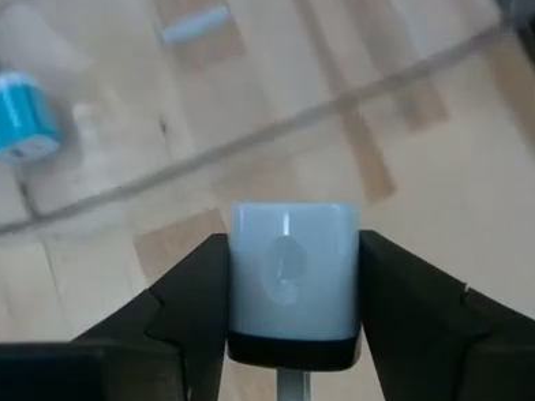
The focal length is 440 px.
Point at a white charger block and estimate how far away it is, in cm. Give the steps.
Pixel: (294, 240)
Edge pixels: (294, 203), (294, 340)
Size in pixels = 340 - 203 = 137 px
True size ≈ 2.8 cm
Depth = focal length × true size / size in pixels = 440 × 2.8 / 137 = 9.0 cm
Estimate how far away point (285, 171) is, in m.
0.230
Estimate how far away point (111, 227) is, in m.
0.226
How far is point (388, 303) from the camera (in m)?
0.082
